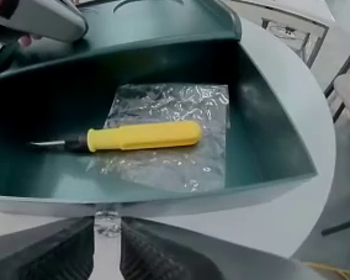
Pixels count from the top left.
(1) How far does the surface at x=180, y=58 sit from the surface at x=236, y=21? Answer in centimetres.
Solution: 5.9cm
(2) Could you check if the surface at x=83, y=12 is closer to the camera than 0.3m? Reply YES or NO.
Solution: YES
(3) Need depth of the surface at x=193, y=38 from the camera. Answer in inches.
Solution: 5.9in
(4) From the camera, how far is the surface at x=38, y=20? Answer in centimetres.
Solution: 9.7cm
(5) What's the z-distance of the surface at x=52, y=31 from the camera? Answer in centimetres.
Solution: 11.3cm
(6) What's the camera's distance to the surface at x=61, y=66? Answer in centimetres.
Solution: 13.6cm
